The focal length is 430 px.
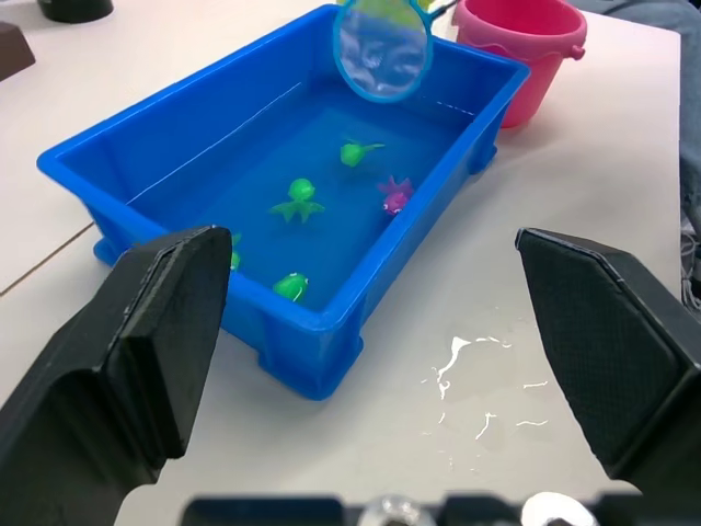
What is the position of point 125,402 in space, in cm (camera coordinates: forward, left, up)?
(5.7, 3.1, -1.9)

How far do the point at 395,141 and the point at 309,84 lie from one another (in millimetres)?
99

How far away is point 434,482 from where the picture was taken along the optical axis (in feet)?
0.640

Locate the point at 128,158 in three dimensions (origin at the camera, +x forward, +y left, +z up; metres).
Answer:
(0.257, 0.136, 0.064)

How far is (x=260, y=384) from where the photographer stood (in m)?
0.218

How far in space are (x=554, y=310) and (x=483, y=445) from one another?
0.494ft

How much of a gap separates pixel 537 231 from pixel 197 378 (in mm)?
74

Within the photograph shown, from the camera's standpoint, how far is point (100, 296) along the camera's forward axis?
0.203 ft

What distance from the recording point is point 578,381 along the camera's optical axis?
0.076m

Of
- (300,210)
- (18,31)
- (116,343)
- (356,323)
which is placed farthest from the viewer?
(18,31)

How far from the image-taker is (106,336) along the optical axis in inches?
2.19

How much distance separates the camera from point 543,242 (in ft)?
0.283

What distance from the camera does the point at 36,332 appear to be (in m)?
0.226

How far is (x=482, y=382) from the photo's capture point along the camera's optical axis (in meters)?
0.229

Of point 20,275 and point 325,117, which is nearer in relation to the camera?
point 20,275

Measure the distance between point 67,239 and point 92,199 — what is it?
0.076 metres

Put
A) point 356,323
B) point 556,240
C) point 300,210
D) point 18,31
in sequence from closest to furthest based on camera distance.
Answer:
point 556,240, point 356,323, point 300,210, point 18,31

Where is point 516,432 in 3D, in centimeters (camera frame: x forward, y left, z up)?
(21.2, -8.5, -8.6)

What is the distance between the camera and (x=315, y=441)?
20.2 cm

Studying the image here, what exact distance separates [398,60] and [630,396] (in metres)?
0.286

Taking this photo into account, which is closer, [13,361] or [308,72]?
[13,361]

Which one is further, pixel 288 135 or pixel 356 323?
pixel 288 135

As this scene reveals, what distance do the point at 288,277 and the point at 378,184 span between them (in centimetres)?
10.7
